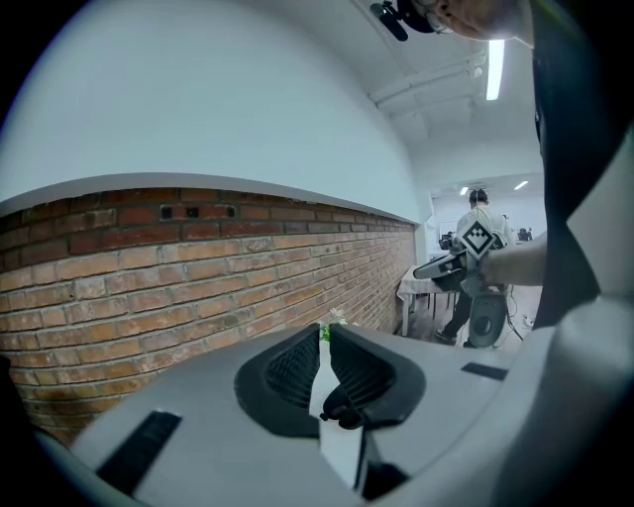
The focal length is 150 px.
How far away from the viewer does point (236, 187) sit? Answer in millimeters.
about 385 millimeters
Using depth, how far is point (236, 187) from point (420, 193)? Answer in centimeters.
about 306.3 centimeters
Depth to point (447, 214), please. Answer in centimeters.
about 412.6 centimeters
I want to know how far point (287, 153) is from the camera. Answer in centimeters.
about 43.5 centimeters
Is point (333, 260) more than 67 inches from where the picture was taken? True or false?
false
